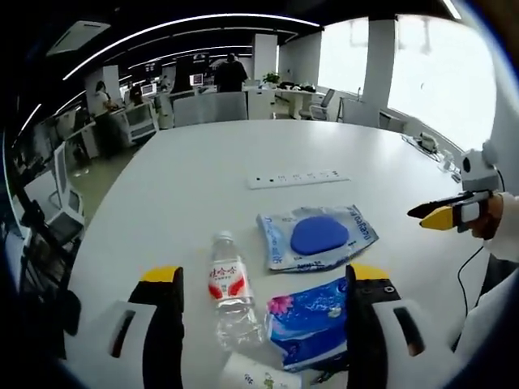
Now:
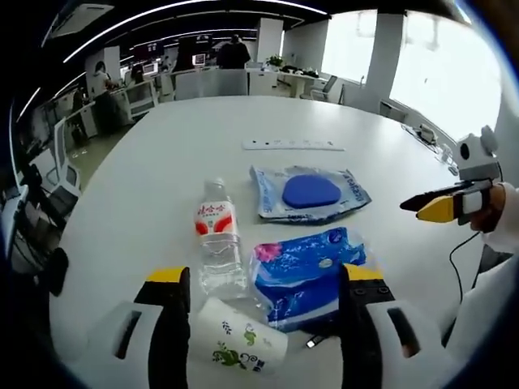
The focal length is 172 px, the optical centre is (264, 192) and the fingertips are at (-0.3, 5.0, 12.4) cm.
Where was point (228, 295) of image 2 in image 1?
[245, 346]
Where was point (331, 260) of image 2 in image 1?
[340, 309]
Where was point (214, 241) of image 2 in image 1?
[229, 304]
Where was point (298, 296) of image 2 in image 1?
[309, 343]
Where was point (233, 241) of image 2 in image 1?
[247, 304]
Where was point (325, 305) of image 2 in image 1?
[334, 348]
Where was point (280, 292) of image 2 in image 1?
[294, 343]
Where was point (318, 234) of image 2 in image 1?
[327, 284]
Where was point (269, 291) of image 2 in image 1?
[283, 343]
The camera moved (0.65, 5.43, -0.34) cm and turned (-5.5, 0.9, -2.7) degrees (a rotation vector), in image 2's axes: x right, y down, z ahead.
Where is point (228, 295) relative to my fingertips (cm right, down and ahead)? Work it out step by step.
Same point in image 1: (245, 346)
Lens distortion: too large to triangulate
Depth by eye ≈ 16.1 cm
Right of the camera ≈ -4.0 cm
Down from the camera ≈ 11.3 cm
Offset = (right, down, depth) − fingertips = (-4.0, 11.3, 16.1) − (-0.3, 5.0, 12.4) = (-3.7, 6.3, 3.7) cm
Between the fingers? no
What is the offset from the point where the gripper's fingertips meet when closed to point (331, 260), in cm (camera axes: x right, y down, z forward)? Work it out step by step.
Same point in image 1: (340, 309)
Lens distortion: too large to triangulate
Depth by eye ≈ 18.1 cm
Right of the camera ≈ 7.9 cm
Down from the camera ≈ 8.0 cm
Offset = (right, down, depth) − fingertips = (7.9, 8.0, 18.1) − (-0.3, 5.0, 12.4) = (8.2, 3.0, 5.7) cm
Between the fingers? no
